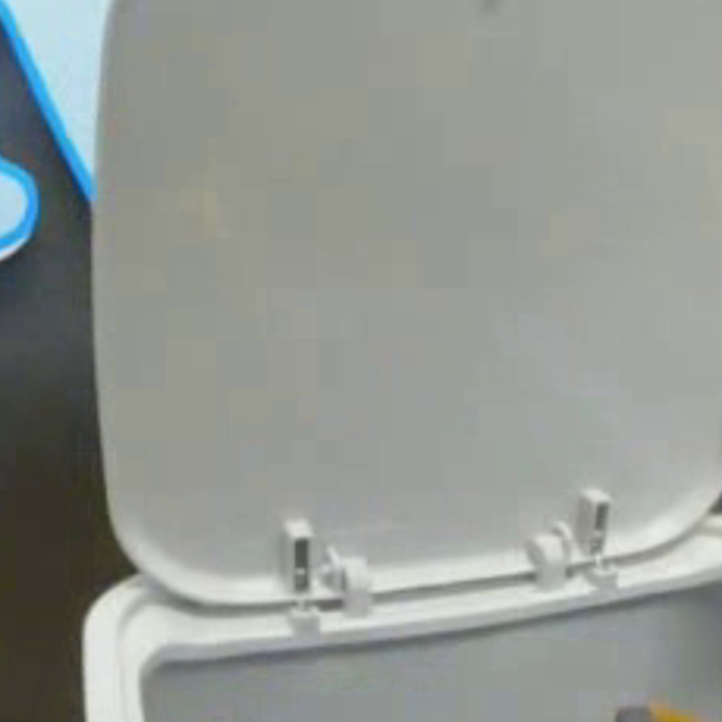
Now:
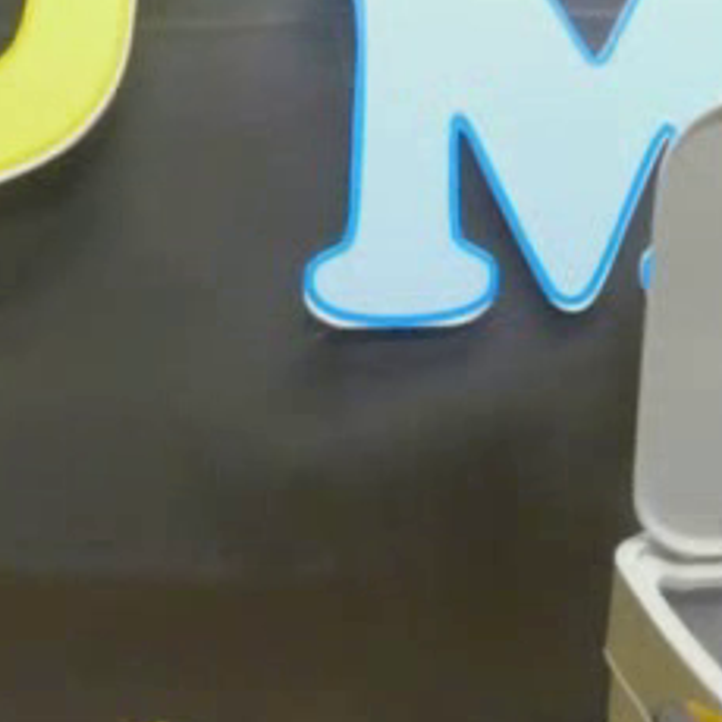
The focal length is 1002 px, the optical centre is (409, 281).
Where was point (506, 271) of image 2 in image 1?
[48, 193]
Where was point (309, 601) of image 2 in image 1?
out of view
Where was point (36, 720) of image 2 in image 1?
out of view
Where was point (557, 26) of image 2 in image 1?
out of view
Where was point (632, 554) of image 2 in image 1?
[118, 607]
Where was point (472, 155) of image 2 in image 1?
[8, 48]
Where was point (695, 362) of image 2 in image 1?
[199, 299]
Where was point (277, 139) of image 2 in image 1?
out of view
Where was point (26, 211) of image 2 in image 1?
out of view
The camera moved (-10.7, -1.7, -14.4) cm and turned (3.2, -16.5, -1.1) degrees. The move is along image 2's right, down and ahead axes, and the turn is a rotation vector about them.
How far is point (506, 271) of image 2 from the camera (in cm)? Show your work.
Same point in image 1: (48, 193)
Lens distortion: too large to triangulate
Estimated depth ~ 69.1 cm
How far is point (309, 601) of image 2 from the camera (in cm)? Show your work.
Same point in image 1: out of view, so can't triangulate
Estimated depth ~ 67.5 cm
